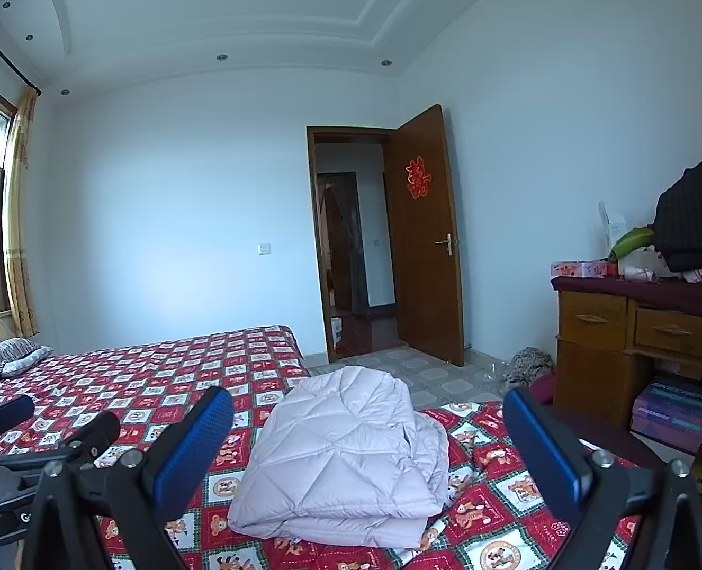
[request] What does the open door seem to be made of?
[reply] Brown wood
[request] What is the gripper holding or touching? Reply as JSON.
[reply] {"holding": null, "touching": null}
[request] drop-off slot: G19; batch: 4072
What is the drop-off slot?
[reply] The drop-off slot is G19.
[request] Where along the depth axis is the red checked bedspread at <163, 385>, counting from the camera? Give it in cm. No need to be exact. Digits only.
[reply] 89
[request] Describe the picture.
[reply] A bedroom with a folded pale quilt on a red patterned bedspread, an open brown door, a desk on the right, and gripper jaws in the foreground.
